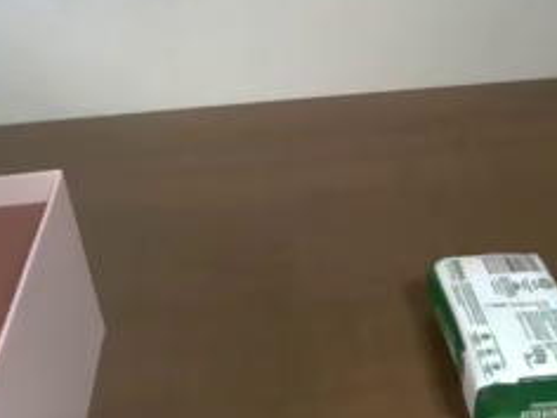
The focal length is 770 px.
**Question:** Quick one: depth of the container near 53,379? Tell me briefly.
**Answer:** From the viewpoint of this photo, the container near 53,379 is 29.8 centimeters away.

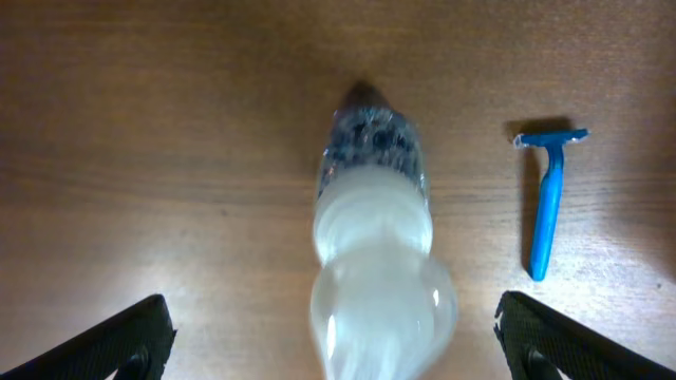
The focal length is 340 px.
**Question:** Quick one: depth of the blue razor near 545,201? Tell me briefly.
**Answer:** From the viewpoint of this photo, the blue razor near 545,201 is 22.7 centimeters away.

